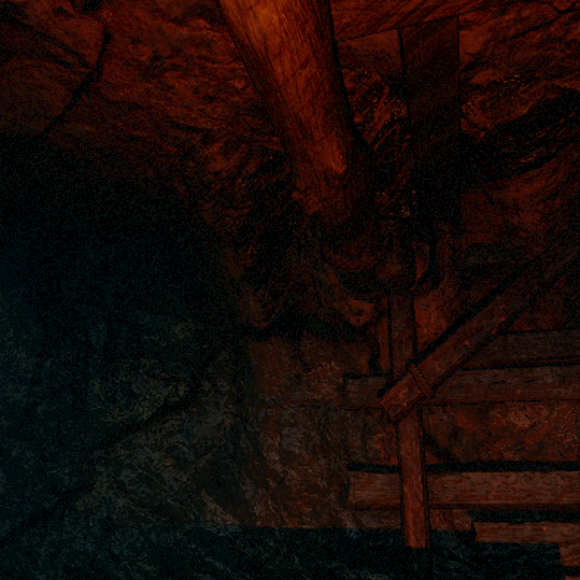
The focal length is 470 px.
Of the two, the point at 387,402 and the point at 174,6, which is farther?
the point at 387,402

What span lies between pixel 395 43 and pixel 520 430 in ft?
9.13

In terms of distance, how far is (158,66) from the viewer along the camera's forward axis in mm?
2945

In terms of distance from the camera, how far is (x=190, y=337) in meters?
4.71

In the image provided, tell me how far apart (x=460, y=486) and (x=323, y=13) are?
2836mm

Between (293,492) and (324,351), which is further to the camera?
(324,351)

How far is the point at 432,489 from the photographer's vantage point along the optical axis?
10.1 ft

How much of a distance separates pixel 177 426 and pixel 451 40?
3766mm

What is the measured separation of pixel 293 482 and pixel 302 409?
58 centimetres

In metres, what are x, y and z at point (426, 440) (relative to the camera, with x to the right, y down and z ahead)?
(1.05, 1.16, 3.46)

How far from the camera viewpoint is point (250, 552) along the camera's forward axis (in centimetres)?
383

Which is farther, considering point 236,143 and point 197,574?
point 197,574

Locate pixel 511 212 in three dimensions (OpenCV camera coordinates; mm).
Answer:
(1617, -553, 3328)

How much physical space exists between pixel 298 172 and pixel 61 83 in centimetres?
166

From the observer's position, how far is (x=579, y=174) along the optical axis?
3.07 metres

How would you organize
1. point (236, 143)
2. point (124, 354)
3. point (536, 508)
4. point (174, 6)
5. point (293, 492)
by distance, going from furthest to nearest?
point (124, 354), point (293, 492), point (236, 143), point (536, 508), point (174, 6)

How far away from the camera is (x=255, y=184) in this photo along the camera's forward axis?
3.62 meters

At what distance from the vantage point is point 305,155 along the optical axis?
238cm

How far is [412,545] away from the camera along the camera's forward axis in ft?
9.20

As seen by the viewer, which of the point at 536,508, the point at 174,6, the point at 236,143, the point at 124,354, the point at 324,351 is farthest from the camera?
the point at 124,354

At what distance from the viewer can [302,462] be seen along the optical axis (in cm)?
380

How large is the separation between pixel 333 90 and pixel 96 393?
3.83 m

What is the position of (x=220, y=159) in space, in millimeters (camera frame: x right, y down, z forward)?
(-478, -912, 3445)
